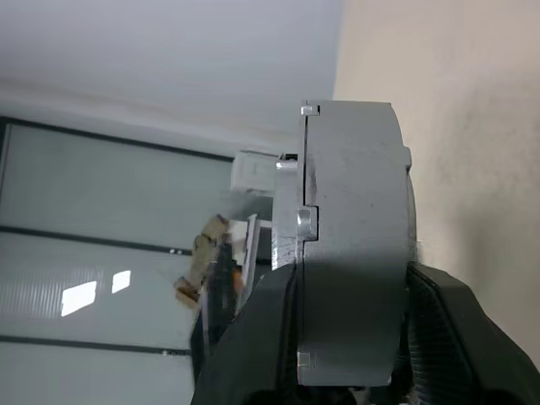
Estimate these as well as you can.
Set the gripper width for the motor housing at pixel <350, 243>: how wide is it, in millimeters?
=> 36 millimeters
